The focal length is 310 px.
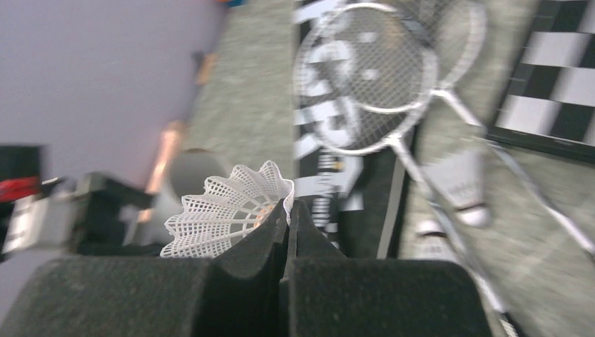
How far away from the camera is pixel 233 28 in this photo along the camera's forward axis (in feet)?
2.31

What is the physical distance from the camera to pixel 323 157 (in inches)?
17.80

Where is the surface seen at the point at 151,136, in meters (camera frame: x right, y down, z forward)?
(-0.328, -0.073, 0.702)

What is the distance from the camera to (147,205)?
0.38 meters

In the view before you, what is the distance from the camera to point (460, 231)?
1.097ft

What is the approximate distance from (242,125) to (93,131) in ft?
0.98

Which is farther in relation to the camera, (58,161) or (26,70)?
(58,161)

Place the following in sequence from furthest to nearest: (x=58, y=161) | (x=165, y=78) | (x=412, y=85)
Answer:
1. (x=165, y=78)
2. (x=58, y=161)
3. (x=412, y=85)

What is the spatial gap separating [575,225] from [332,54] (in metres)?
0.37

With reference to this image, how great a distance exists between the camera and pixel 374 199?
1.274ft

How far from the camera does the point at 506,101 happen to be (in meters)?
0.32

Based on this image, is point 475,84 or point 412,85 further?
point 412,85

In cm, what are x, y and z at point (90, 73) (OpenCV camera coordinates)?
(-39.1, -18.0, 58.6)

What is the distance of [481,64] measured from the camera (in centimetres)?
36.1

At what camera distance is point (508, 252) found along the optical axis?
304 mm

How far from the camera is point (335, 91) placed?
1.540ft

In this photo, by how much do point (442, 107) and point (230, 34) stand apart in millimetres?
522

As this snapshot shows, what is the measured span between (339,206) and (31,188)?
13.97 inches

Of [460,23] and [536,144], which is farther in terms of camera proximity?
[460,23]

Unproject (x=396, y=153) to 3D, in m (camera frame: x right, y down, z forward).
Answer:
(0.124, -0.019, 0.386)

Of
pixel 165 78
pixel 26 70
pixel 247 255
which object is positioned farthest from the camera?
pixel 165 78

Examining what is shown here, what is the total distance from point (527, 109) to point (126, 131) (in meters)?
0.69

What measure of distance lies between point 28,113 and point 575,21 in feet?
2.55
